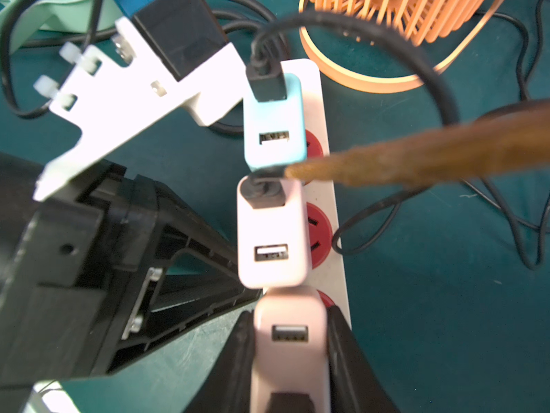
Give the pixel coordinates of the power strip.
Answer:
(311, 89)

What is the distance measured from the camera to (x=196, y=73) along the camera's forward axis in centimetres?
9.0

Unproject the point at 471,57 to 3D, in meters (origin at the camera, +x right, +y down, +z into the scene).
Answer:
(0.163, -0.115, 0.181)

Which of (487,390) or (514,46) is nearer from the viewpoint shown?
(487,390)

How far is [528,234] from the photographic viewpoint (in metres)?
0.153

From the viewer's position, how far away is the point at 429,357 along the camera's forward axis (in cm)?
14.6

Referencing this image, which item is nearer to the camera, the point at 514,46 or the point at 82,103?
the point at 82,103

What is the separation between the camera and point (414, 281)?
0.155 metres

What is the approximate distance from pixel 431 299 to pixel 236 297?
0.419ft

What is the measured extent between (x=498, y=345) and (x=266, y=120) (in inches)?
7.51

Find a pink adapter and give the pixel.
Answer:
(291,364)

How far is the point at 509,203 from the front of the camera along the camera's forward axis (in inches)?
6.20

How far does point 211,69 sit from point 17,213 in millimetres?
81

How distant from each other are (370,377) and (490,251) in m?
0.149

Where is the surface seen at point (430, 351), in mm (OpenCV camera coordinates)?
(98, 84, 146)

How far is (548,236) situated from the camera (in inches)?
5.83

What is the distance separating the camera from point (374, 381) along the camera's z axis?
0.220ft

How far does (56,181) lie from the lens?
0.271ft

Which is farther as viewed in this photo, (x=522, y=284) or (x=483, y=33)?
(x=483, y=33)
